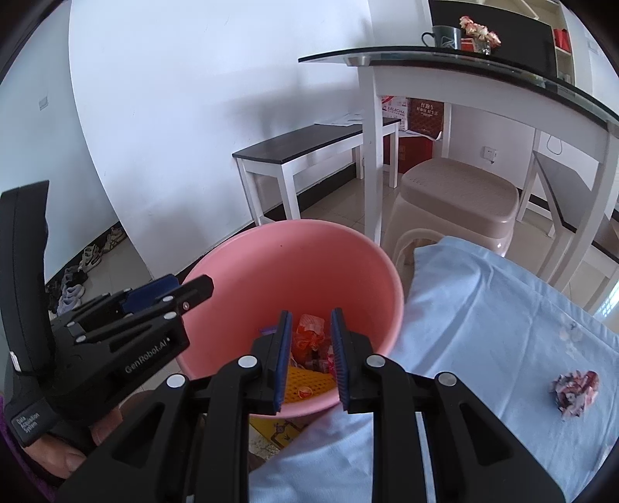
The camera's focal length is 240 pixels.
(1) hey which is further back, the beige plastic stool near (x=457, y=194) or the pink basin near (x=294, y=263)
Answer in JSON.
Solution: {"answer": "beige plastic stool"}
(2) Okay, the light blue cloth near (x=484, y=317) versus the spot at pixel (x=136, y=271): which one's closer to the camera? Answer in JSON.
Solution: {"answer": "light blue cloth near (x=484, y=317)"}
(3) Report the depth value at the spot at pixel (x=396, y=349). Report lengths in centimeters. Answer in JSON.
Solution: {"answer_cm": 18.4}
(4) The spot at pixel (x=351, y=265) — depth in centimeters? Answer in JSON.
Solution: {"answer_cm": 27.1}
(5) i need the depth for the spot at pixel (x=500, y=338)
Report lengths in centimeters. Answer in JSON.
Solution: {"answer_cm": 17.1}
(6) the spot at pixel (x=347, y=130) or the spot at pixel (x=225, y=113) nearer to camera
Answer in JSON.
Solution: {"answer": "spot at pixel (x=225, y=113)"}
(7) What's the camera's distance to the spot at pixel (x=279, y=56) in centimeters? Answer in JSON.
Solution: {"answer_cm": 80.6}
